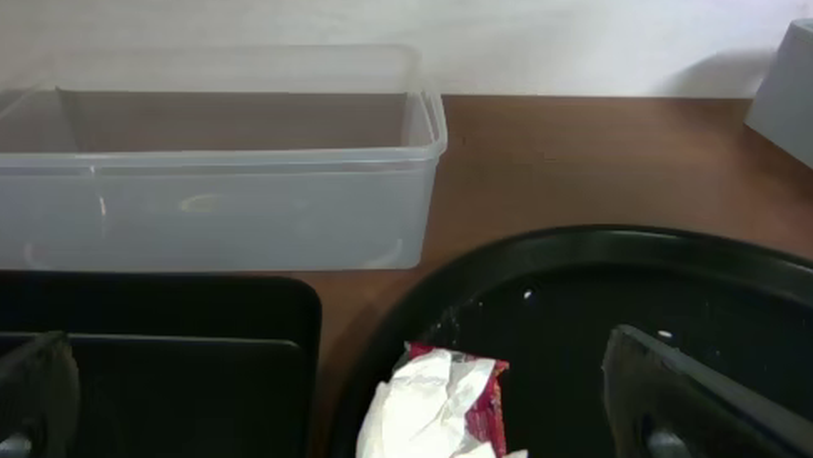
Question: wrist view, fingers at the crumpled wrapper seen at 443,408, up or down?
Answer: Down

Question: Is the crumpled wrapper seen at 443,408 located on the left relative to the gripper in this image?
Answer: No

Question: Forward gap along the gripper's axis between gripper tips and the crumpled wrapper seen at 443,408?
Answer: 8.9cm

